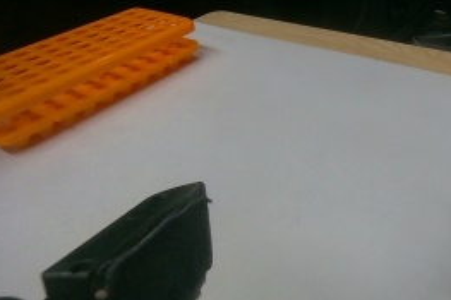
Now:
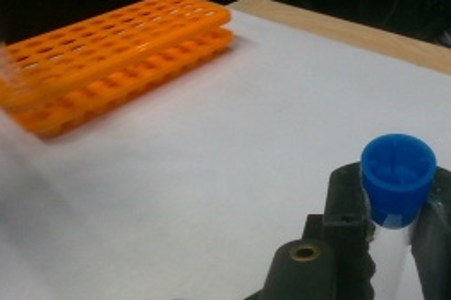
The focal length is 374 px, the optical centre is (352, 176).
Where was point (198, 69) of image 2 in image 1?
[164, 78]
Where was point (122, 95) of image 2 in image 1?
[90, 105]
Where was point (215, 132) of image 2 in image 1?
[183, 133]
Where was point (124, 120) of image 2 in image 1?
[93, 129]
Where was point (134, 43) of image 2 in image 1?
[98, 56]
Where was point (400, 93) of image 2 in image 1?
[359, 85]
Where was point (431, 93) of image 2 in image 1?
[388, 83]
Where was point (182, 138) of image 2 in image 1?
[151, 140]
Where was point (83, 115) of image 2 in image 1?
[51, 127]
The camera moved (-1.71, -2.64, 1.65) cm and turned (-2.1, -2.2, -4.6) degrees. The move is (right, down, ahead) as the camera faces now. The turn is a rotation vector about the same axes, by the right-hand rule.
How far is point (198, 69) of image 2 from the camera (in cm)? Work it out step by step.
Match in image 1: (164, 78)
Lens distortion: small
Without the rotation = (164, 78) rotated by (2.1, 2.2, 4.6) degrees = (189, 51)
Disparity in y = 51 − 69 = -18 px
Pixels from centre = 51 − 176 = -125 px
Depth = (focal length × move down − pixels from centre × move ahead) / disparity = (374 × (-2.64) − (-125) × 1.65) / (-18) = (-987.36 − (-206.25)) / (-18) = -781.11 / (-18) = 43.4 cm
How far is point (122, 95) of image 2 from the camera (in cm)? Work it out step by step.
Match in image 1: (90, 105)
Lens distortion: small
Without the rotation = (90, 105) rotated by (2.1, 2.2, 4.6) degrees = (116, 73)
Disparity in y = 73 − 95 = -22 px
Pixels from centre = 73 − 176 = -103 px
Depth = (focal length × move down − pixels from centre × move ahead) / disparity = (374 × (-2.64) − (-103) × 1.65) / (-22) = (-987.36 − (-169.95)) / (-22) = -817.41 / (-22) = 37.2 cm
